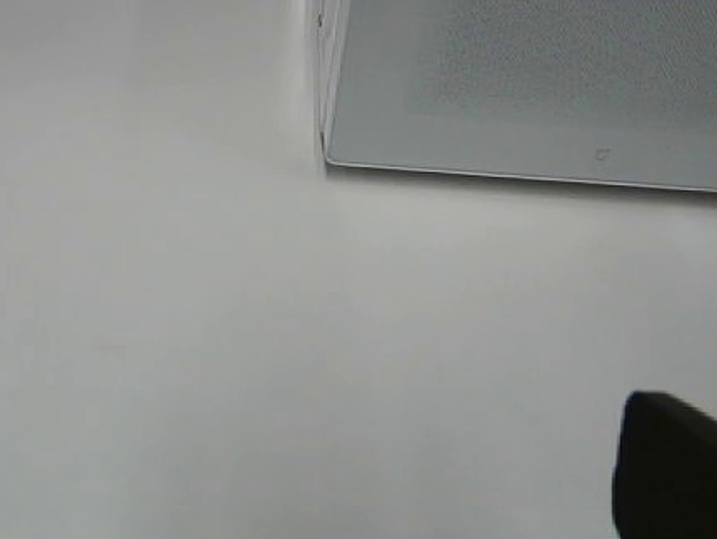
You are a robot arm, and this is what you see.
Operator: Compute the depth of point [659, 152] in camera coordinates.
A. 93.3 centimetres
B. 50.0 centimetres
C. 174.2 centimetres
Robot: B
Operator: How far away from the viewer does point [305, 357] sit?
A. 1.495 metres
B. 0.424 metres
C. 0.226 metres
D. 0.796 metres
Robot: B
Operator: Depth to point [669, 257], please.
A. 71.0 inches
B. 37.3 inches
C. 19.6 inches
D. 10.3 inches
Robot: C
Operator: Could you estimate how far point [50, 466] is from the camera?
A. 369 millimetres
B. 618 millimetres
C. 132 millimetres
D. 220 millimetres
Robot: A
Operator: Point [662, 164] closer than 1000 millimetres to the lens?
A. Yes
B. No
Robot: A
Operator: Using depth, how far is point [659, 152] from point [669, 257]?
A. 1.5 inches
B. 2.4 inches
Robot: B
